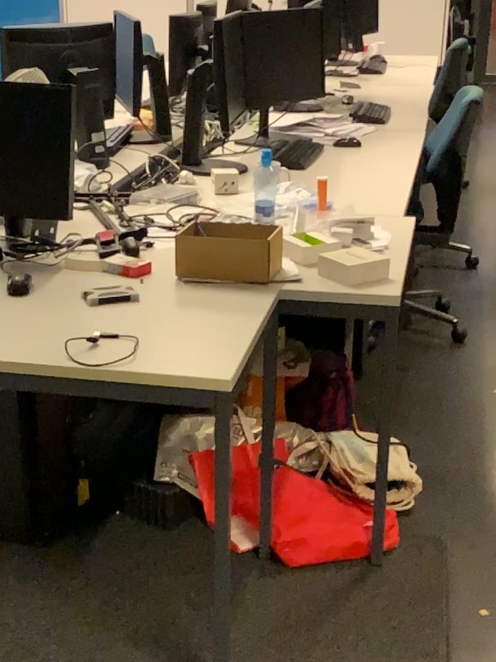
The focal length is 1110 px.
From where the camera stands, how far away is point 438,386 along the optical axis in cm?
399

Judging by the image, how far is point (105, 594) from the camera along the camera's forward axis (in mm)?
2681

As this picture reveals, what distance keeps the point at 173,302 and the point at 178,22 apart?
153cm

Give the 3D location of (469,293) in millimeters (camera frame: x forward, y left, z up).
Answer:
(5007, -988, 170)

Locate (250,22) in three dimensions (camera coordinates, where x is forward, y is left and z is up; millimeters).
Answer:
(4398, -11, 1216)

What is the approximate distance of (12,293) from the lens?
2556 mm

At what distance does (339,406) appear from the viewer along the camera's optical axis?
2.99 m

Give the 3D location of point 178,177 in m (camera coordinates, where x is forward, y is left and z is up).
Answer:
(3.78, 0.24, 0.52)

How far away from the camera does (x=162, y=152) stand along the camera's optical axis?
13.4 feet

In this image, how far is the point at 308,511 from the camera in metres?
2.95

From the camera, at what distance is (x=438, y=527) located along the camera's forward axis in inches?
120

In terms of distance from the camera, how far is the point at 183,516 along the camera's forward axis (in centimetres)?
302

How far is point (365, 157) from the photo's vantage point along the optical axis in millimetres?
4272

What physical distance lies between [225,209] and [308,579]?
117 centimetres
